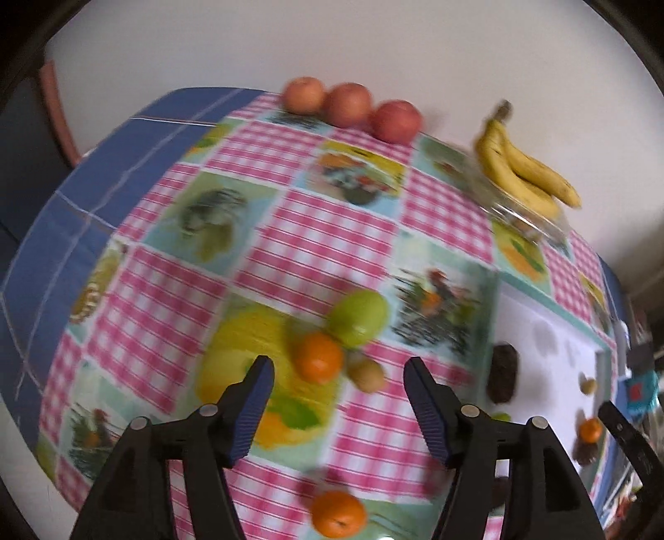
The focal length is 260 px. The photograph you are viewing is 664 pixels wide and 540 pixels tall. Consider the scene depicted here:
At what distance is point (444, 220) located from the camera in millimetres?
266

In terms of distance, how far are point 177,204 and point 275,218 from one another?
0.382ft

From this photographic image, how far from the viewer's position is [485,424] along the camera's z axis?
6.3 cm

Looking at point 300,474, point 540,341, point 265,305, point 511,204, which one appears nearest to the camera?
point 300,474

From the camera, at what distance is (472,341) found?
8.50 inches

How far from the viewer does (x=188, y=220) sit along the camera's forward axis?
0.221 metres

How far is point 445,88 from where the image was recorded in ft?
0.938

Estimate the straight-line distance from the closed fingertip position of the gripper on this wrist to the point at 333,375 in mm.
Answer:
44

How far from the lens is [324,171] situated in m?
0.270

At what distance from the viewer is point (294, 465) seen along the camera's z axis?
0.503ft

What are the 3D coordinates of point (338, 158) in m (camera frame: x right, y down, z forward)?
(0.003, -0.166, 0.285)

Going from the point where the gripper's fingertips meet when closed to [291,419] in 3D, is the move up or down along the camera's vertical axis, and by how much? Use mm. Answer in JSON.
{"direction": "down", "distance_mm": 58}

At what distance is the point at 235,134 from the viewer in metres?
0.284

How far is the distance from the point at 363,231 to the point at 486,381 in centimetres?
18.2

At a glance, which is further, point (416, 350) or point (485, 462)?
point (416, 350)

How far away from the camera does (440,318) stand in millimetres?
221

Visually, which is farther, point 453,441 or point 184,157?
point 184,157

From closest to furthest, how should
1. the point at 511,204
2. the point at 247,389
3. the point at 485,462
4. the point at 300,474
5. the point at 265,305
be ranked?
the point at 485,462 < the point at 247,389 < the point at 300,474 < the point at 265,305 < the point at 511,204

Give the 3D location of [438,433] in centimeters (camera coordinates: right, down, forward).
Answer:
(3.4, 4.7, 7.1)

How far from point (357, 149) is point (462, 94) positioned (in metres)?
0.219

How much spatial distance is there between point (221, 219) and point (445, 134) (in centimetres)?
39.1

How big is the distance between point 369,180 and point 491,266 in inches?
6.77

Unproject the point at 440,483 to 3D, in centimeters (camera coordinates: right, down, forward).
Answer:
(8.7, 16.1, 15.7)

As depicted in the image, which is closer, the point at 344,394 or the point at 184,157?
the point at 344,394

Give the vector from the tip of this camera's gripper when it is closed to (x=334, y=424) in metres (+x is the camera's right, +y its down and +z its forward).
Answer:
(-0.001, 0.063, 0.040)

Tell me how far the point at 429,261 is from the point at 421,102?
0.991ft

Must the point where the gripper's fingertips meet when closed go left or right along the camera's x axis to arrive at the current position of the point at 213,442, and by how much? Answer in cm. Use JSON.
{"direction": "left", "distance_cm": 3.7}
